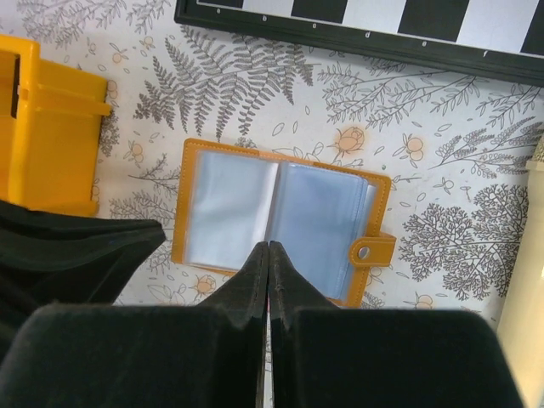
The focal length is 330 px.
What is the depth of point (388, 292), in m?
0.25
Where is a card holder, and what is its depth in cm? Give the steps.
Location: (242, 197)
Edges: (178, 203), (394, 246)
Size in the image = sqrt((394 - 178)^2 + (246 - 203)^2) = 220 px
Real size: about 16.9 cm
Depth = focal length * real size / size in the image = 330 * 16.9 / 220 = 25.3 cm
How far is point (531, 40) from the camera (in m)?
0.19
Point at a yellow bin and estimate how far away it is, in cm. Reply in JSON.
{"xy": [53, 108], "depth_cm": 23.7}
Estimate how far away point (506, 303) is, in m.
0.22
